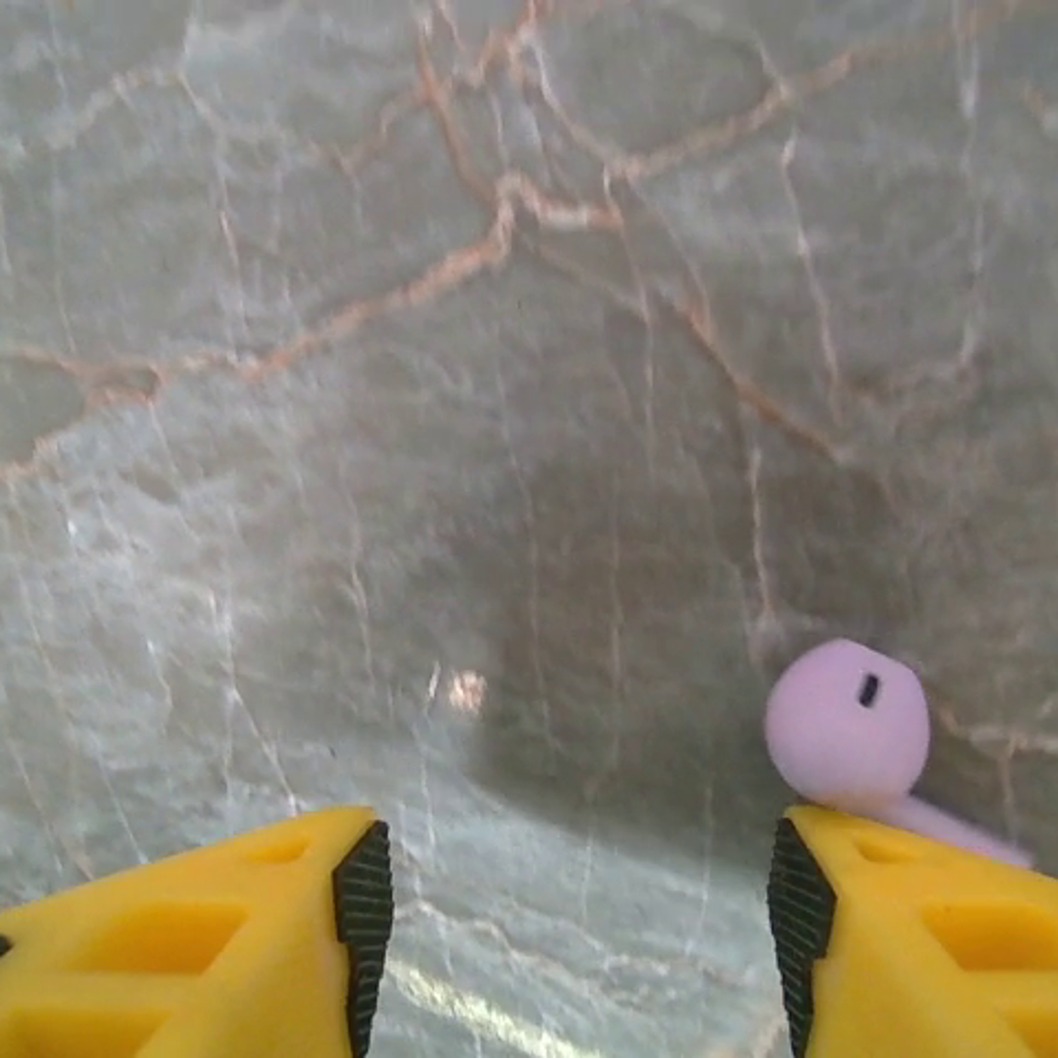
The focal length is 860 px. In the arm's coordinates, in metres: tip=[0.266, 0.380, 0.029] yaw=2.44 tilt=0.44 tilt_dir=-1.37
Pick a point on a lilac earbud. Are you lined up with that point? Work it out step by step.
Lilac earbud: pixel (845, 715)
Spot straight below the gripper: (612, 798)
Offset right in the image ≈ 0.026 m
Offset up in the image ≈ 0.017 m
Image right, in the arm's axes = (cos(yaw), sin(yaw)) = (cos(2.44), sin(2.44)) = (-0.764, 0.645)
Image up, in the arm's axes = (-sin(yaw), cos(yaw)) = (-0.645, -0.764)
Move = offset right × image right + offset up × image up = 0.026 × (-0.764, 0.645) + 0.017 × (-0.645, -0.764) = (-0.031, 0.004) m
New position = tip + move = (0.266, 0.380) + (-0.031, 0.004) = (0.235, 0.384) m
Distance to move = √((-0.031)² + 0.004²) = 0.031 m
Lined up (within 0.02 m)? 0.031 ≥ 0.02, so no
